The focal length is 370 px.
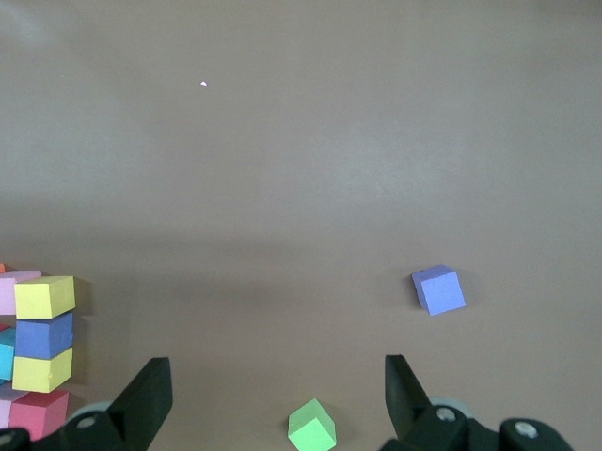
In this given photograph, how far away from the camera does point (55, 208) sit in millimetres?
650

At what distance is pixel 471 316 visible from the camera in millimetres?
640

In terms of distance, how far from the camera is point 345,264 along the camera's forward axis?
64.0cm

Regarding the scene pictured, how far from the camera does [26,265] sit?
2.170ft

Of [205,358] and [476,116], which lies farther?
[205,358]

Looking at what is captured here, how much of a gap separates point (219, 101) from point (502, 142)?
0.487 metres

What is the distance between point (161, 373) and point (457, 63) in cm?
65.0

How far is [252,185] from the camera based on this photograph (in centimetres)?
63.4

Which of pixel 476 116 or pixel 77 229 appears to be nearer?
pixel 476 116

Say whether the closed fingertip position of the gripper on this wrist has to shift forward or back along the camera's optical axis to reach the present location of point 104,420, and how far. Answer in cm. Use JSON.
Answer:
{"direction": "back", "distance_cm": 6.1}

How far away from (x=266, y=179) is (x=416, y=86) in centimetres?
29.8

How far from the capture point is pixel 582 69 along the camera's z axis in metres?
0.597

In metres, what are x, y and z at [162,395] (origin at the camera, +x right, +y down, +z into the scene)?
(-0.054, 0.065, 0.139)

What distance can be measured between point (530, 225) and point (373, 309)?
305 millimetres

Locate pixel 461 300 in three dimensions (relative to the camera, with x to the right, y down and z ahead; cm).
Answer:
(25.3, 11.7, 58.1)

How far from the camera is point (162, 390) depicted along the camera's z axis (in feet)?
0.457

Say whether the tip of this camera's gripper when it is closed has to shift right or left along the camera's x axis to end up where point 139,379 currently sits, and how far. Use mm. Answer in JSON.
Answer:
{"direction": "left", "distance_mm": 46}

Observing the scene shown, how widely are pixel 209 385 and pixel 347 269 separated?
334mm

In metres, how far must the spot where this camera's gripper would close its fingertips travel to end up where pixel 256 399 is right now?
0.570

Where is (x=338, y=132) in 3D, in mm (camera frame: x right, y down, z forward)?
(59, -160, 620)

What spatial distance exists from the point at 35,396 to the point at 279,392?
43.2cm

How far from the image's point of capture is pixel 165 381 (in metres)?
0.144

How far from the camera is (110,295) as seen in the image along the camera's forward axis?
0.661m

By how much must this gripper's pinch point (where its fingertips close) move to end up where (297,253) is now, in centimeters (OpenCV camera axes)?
(0.1, -1.4, 47.7)
